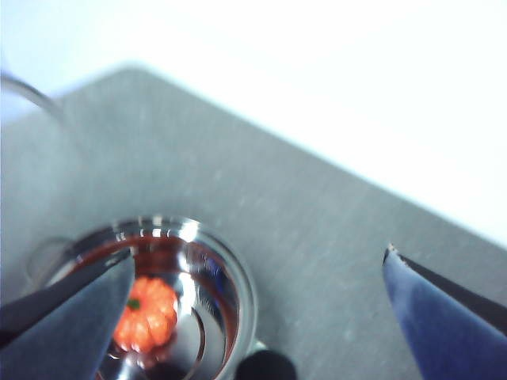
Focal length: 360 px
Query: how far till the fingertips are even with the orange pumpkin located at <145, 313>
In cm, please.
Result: ~20.1 cm
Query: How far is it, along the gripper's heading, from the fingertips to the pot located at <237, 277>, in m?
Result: ~0.230 m
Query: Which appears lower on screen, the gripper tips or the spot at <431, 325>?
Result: the spot at <431, 325>
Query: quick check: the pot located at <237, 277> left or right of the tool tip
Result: left
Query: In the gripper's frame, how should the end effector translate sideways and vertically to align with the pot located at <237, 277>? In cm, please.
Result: left by 2.5 cm and down by 17.1 cm
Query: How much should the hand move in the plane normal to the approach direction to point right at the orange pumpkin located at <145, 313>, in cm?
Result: left by 12.4 cm and down by 19.6 cm
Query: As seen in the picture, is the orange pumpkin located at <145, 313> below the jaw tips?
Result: yes
